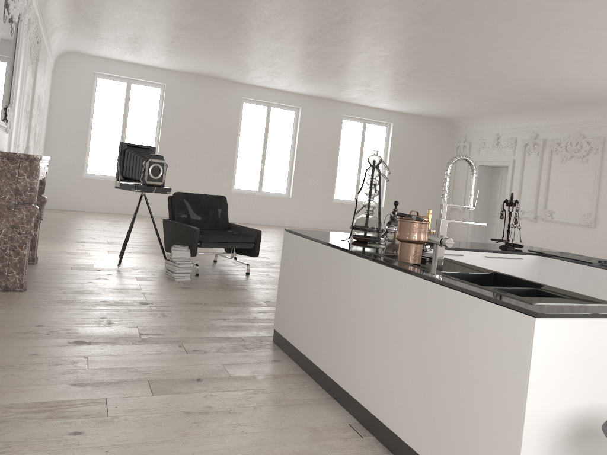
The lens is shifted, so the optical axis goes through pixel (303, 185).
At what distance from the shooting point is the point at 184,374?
127 inches

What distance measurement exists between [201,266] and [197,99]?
7.80m

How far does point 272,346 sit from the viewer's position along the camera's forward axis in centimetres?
396

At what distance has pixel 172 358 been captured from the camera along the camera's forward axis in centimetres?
348

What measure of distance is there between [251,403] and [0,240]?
303 cm

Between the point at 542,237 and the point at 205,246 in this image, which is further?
the point at 542,237

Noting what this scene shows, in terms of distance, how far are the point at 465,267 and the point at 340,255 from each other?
729 millimetres

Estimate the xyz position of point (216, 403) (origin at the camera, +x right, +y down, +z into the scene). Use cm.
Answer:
(-48, 119, 287)

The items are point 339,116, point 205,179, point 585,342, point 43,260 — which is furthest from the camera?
point 339,116

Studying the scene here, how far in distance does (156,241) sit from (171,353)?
5.65 meters

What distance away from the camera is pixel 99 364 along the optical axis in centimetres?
324

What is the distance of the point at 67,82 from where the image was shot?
12.7 m

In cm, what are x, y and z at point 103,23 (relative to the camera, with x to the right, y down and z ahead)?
(-374, -302, 979)

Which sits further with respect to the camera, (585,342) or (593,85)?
(593,85)

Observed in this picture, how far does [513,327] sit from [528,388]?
0.70 feet

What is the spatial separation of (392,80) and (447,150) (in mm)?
6046

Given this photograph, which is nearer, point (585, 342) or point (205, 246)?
point (585, 342)

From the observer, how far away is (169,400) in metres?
2.83

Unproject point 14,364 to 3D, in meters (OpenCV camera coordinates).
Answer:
(-1.71, 1.05, 3.09)

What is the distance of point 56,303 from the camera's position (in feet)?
14.7

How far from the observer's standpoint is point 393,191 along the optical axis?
54.0 feet

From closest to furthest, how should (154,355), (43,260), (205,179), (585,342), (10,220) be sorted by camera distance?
1. (585,342)
2. (154,355)
3. (10,220)
4. (43,260)
5. (205,179)

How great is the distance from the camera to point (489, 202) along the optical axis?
16.1 metres
